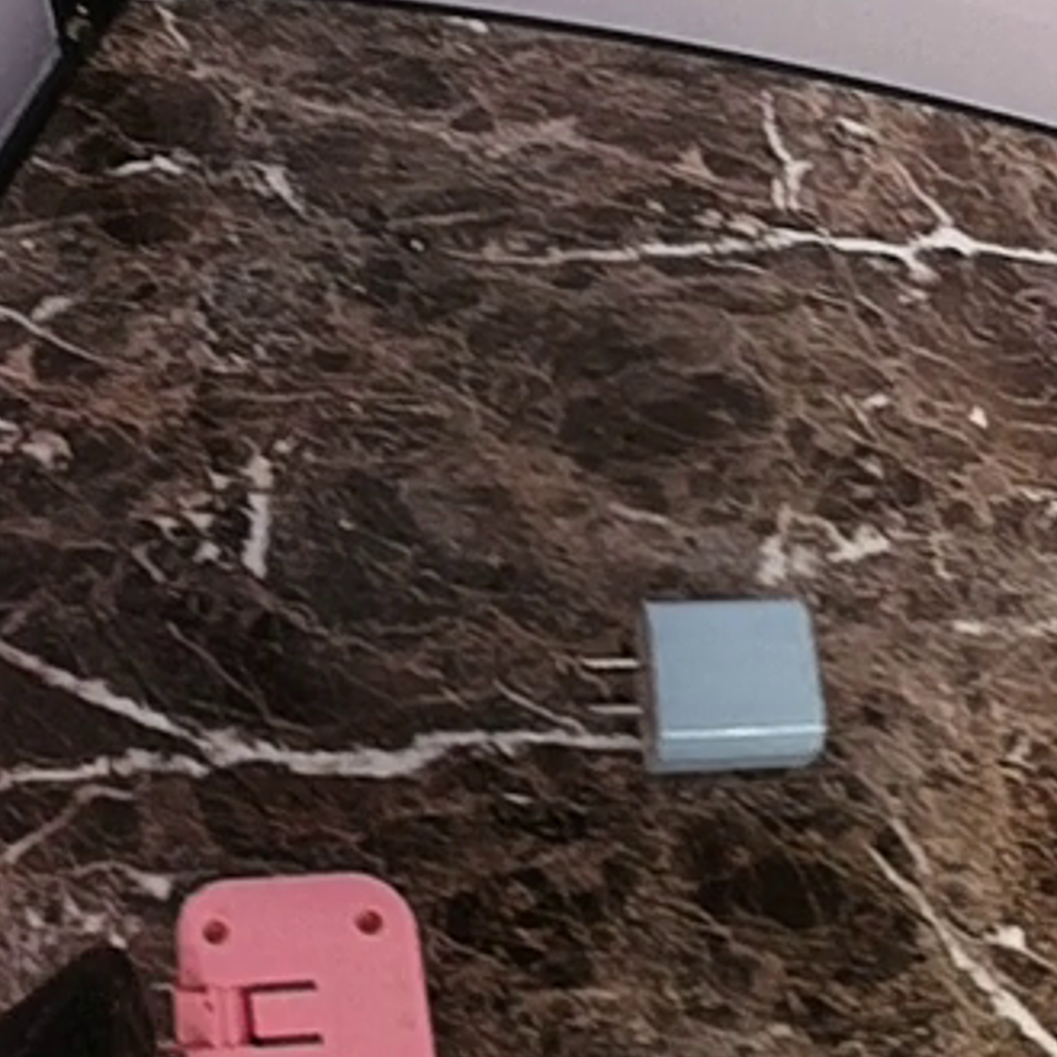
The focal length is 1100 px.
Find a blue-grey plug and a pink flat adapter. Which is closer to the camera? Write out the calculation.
Blue-grey plug: pixel (730, 685), depth ≈ 26.4 cm
Pink flat adapter: pixel (297, 1016), depth ≈ 21.4 cm
Comparison: 21.4 < 26.4
Closer: pink flat adapter
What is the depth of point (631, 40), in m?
0.454
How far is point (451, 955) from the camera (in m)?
0.243
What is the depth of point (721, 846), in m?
0.267
